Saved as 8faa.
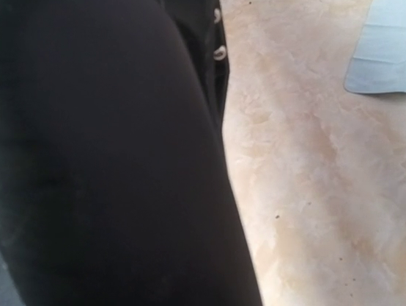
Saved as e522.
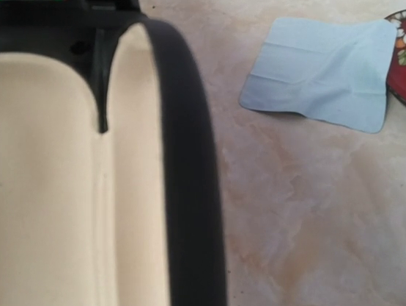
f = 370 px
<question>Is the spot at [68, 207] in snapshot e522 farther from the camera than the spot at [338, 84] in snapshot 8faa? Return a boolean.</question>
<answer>False</answer>
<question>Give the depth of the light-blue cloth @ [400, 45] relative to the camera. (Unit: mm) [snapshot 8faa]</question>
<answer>317mm</answer>
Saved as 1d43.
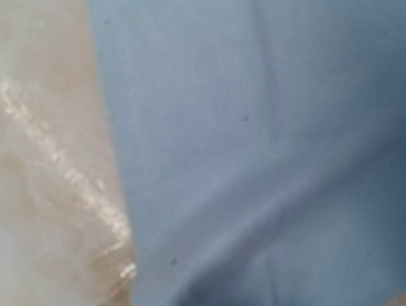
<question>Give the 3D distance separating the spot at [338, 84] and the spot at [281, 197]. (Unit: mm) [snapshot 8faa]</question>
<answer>120mm</answer>
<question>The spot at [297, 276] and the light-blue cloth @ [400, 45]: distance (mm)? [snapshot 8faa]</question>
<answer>228mm</answer>
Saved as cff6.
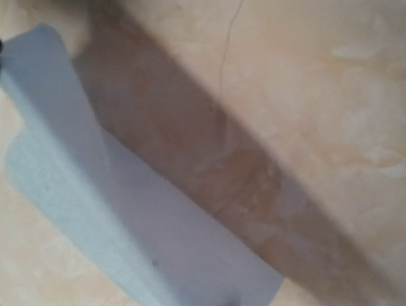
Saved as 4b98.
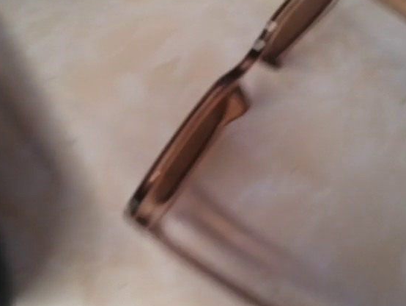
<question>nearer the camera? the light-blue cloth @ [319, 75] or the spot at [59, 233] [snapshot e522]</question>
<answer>The spot at [59, 233]</answer>
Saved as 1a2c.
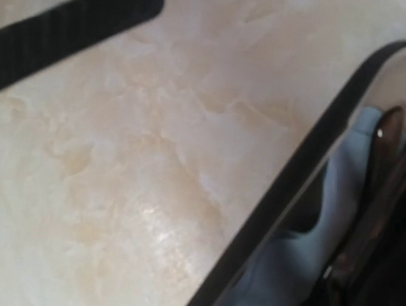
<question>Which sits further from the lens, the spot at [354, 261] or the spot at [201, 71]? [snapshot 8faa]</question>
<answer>The spot at [354, 261]</answer>
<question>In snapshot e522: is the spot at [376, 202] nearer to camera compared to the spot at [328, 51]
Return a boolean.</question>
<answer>True</answer>
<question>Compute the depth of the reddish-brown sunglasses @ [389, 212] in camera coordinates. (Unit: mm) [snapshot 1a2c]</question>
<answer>138mm</answer>
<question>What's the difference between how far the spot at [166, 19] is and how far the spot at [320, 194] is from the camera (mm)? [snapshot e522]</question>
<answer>147mm</answer>
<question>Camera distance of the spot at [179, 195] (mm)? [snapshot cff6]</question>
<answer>155mm</answer>
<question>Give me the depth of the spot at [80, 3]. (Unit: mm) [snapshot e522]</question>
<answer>126mm</answer>
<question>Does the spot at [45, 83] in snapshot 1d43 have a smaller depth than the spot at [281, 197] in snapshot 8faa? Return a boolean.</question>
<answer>True</answer>
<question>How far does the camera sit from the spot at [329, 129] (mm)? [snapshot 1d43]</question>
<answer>90mm</answer>
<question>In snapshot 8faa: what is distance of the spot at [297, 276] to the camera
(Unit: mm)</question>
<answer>251mm</answer>
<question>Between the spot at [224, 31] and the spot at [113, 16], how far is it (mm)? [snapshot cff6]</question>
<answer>53mm</answer>
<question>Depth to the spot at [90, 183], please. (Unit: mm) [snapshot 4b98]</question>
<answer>169mm</answer>
